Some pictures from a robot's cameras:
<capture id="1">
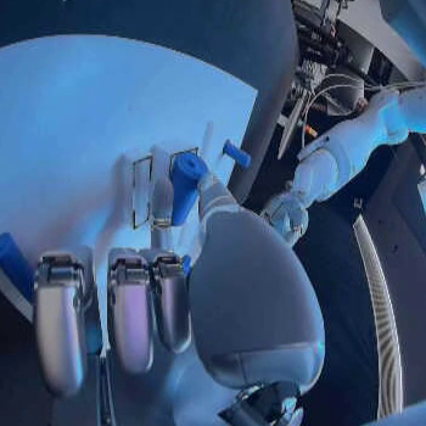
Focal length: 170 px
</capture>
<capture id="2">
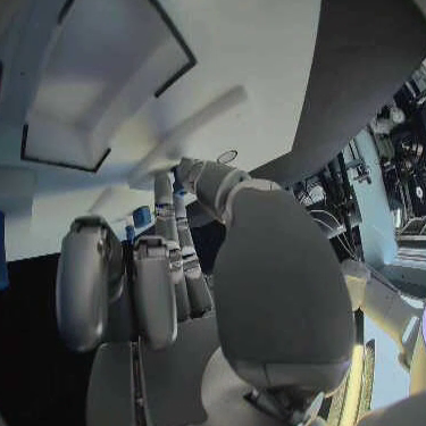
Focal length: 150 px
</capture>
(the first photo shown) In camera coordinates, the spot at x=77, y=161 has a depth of 7.7 centimeters.
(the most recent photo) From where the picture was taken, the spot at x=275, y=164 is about 26.2 centimeters away.
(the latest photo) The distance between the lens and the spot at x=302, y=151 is 24.1 centimeters.
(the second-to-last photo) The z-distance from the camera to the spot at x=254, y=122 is 36.4 centimeters.
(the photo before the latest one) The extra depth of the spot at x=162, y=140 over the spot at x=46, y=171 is 7.9 centimeters.
